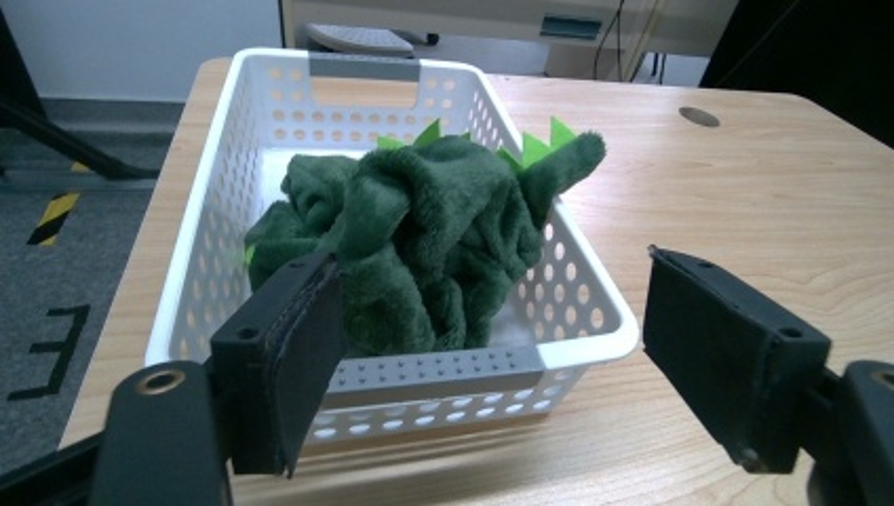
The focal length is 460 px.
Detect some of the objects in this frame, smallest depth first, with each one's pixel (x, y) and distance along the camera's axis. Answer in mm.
- green plush toy: [429, 239], 186 mm
- white plastic basket: [566, 315], 223 mm

